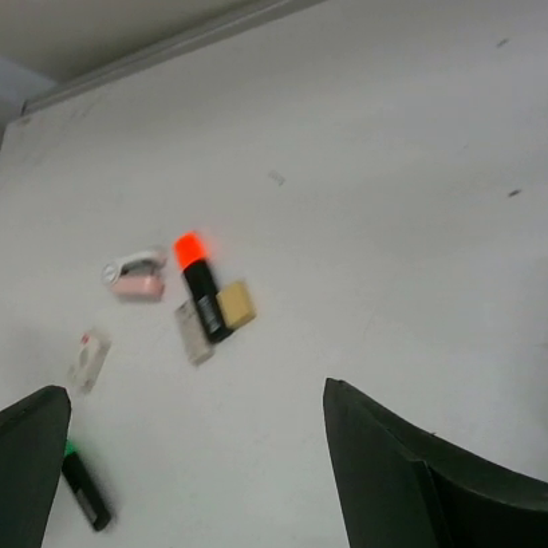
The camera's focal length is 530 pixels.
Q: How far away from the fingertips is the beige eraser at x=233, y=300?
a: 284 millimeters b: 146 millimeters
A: a
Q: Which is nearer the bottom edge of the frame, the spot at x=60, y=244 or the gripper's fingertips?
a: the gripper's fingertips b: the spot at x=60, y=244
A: a
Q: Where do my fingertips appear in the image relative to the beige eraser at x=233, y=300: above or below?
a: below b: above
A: a
